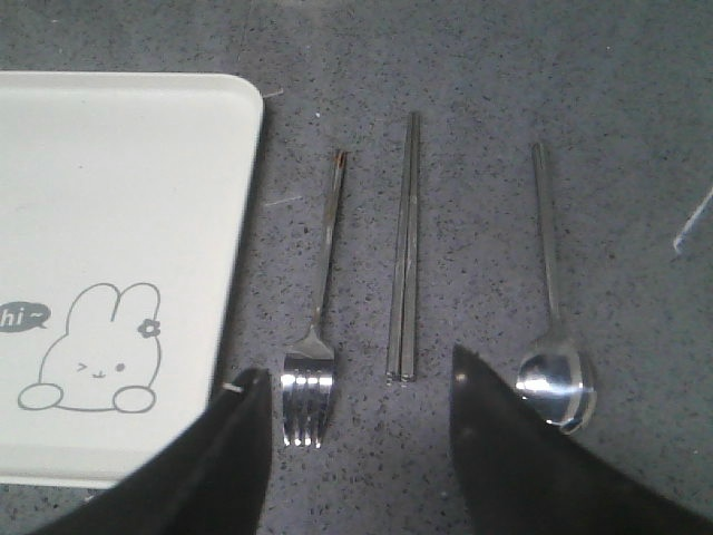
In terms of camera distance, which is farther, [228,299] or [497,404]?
[228,299]

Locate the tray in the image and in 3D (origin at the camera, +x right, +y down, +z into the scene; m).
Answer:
(111, 190), at (-0.149, -0.040, 0.342)

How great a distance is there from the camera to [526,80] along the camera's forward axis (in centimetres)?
38.8

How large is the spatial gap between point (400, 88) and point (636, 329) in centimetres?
21.8

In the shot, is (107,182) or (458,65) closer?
(107,182)

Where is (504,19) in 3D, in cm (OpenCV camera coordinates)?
(11.7, -18.1, 42.7)

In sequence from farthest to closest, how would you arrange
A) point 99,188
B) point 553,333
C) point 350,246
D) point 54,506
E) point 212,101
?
1. point 212,101
2. point 99,188
3. point 350,246
4. point 553,333
5. point 54,506

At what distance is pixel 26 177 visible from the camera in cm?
34.9

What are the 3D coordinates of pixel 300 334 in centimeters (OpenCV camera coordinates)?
(-2.8, 4.2, 28.9)

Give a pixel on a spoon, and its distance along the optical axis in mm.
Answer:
(553, 347), 280 mm

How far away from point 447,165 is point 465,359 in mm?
129

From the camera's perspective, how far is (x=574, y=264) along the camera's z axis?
0.307 m

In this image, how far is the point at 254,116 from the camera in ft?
1.212

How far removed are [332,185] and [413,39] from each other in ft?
0.506

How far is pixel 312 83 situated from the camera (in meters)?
0.394

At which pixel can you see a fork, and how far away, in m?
(314, 334), 0.288 m

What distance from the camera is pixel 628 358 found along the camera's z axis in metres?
0.277

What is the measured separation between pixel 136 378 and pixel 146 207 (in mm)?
108

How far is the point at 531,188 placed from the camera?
33.6cm

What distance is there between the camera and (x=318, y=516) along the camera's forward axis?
242 mm
